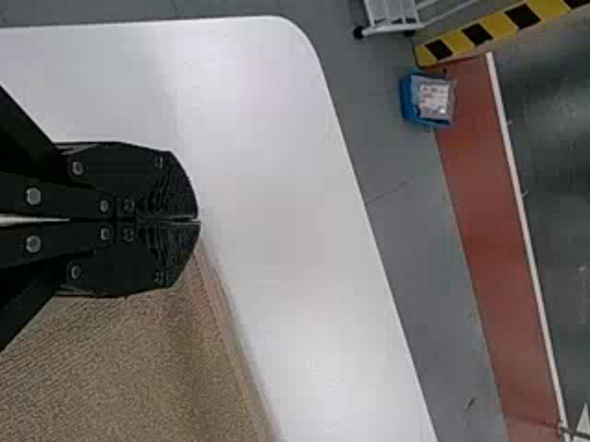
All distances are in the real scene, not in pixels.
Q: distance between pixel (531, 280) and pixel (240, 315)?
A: 2.94 m
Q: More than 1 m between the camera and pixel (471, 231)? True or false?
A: true
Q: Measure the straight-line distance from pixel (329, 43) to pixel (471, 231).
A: 1.28 m
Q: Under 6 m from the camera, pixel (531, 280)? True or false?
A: true
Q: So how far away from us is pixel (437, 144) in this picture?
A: 1.97 m
